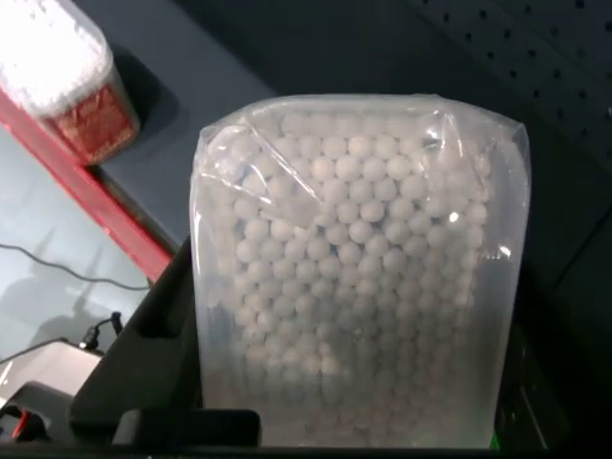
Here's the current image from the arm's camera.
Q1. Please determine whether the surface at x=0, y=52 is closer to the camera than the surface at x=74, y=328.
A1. yes

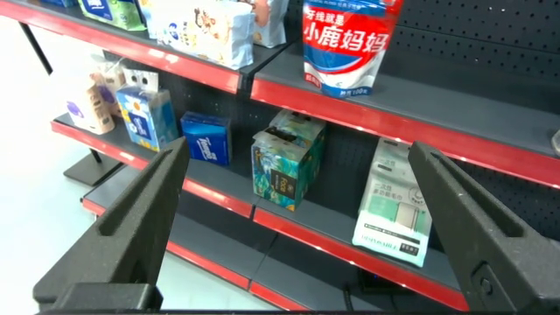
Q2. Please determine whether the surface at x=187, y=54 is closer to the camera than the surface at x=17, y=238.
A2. yes

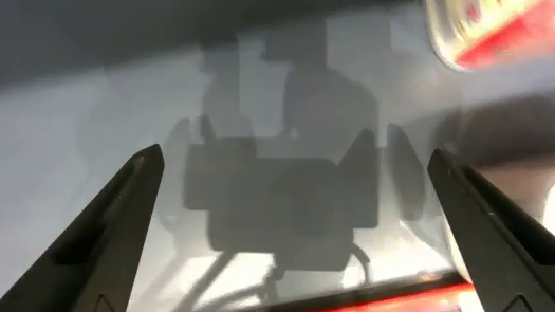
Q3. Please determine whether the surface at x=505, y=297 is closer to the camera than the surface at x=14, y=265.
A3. yes

